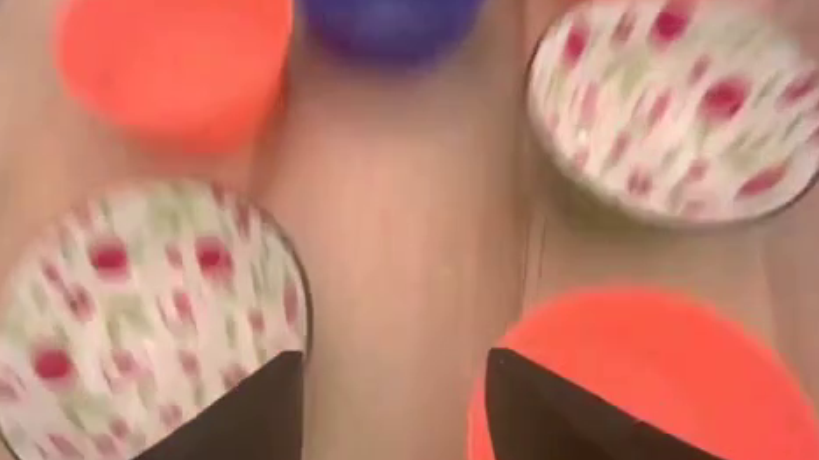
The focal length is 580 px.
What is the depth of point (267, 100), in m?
0.282
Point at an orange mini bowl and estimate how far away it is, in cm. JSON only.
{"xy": [172, 28], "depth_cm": 32.2}
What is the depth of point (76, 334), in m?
0.238
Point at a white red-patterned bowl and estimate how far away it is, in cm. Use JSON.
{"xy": [679, 95], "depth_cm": 27.6}
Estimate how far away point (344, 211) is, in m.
0.278
